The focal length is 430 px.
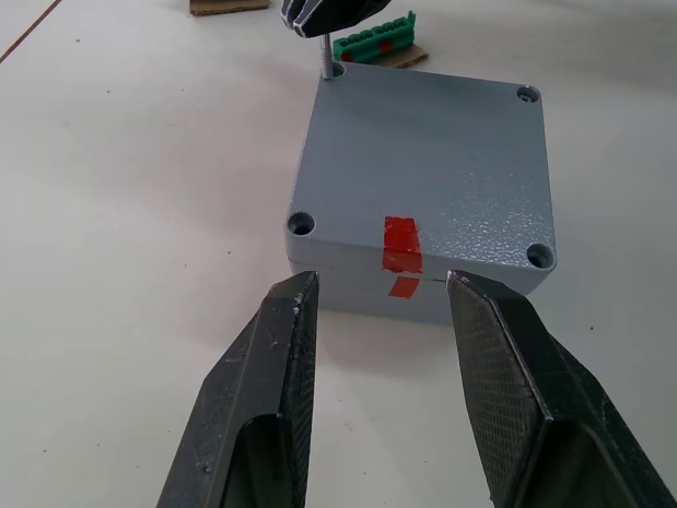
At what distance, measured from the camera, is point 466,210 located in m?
0.124

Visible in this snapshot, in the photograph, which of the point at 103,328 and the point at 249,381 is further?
the point at 103,328

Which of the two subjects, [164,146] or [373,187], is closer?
[373,187]

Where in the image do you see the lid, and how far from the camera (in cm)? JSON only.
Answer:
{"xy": [430, 153], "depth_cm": 13.3}

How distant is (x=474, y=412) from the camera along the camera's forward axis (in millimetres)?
84

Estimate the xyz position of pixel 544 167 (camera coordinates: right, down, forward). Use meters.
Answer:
(0.064, -0.027, 0.131)

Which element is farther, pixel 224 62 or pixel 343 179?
pixel 224 62

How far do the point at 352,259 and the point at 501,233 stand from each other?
43mm

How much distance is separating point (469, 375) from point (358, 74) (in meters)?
0.108

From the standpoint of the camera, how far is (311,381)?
76 mm

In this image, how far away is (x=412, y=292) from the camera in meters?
0.141

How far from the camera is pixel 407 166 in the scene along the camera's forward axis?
0.131m

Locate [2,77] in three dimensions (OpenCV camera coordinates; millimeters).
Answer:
(-177, -93, 225)

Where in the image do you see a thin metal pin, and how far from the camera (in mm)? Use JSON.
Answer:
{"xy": [324, 54], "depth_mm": 142}

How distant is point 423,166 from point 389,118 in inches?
0.85

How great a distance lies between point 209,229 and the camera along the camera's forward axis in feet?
0.611

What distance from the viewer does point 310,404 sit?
75 mm

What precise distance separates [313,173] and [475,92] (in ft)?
0.214

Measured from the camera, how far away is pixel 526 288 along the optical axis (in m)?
0.127
